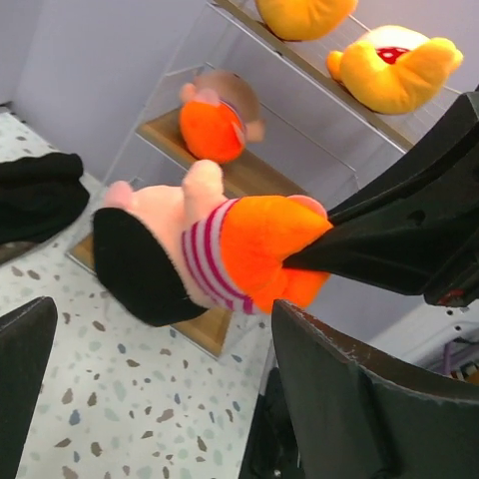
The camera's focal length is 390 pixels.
Input: fingertips to the wooden board @ x=249, y=175 under 40 inches?
Output: yes
Input: Is the orange plush @ x=221, y=119 right of the gripper or left of it? Use a full sentence.
Output: Relative to the end effector, the orange plush @ x=221, y=119 falls on the right.
Input: Distance the end effector must still advance to draw even with the orange plush @ x=221, y=119? Round it. Use a full sentence.
Output: The remaining forward travel before the fingers are even with the orange plush @ x=221, y=119 is 13 inches.
